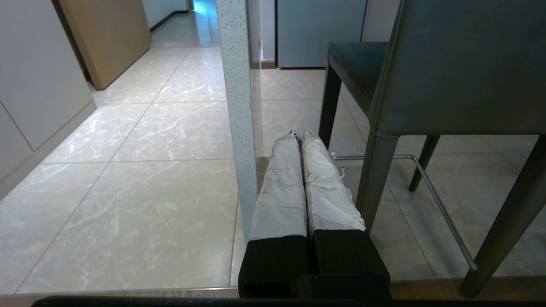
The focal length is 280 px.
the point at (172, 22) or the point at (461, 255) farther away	The point at (172, 22)
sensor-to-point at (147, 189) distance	1099 millimetres
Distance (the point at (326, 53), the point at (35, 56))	1724 millimetres
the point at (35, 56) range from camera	1238 millimetres
